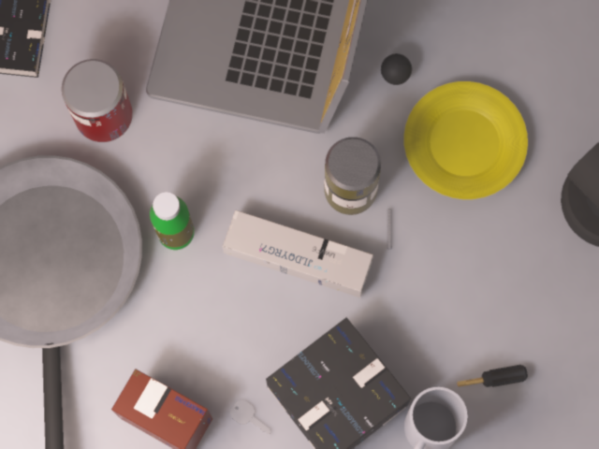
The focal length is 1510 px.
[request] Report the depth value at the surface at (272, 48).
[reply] 1.93 metres
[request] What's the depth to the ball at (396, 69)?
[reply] 1.89 metres
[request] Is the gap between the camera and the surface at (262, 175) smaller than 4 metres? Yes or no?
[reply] Yes
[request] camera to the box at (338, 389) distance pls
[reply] 1.76 metres
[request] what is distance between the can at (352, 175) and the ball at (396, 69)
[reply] 0.19 metres
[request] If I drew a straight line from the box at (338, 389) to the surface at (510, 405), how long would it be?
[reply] 0.22 metres
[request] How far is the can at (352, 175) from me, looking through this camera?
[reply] 1.77 metres
